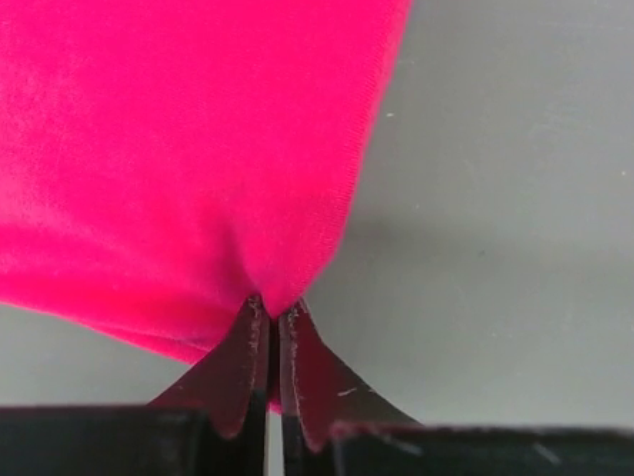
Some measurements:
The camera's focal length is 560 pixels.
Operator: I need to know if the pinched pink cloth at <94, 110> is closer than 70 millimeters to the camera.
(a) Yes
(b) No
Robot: (b)
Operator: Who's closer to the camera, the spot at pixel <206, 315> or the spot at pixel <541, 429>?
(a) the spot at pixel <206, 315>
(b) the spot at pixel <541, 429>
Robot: (b)
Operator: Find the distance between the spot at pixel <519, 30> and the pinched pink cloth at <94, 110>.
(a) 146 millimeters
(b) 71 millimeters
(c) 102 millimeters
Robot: (c)
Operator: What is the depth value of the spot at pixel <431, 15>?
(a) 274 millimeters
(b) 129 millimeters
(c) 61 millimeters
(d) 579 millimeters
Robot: (b)
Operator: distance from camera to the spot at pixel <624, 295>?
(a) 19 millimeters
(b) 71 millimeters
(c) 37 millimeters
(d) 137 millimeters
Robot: (d)
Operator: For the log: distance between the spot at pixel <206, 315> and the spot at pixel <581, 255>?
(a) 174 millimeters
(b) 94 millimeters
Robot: (b)
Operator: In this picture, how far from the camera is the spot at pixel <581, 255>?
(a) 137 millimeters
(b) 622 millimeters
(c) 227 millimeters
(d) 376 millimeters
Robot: (a)
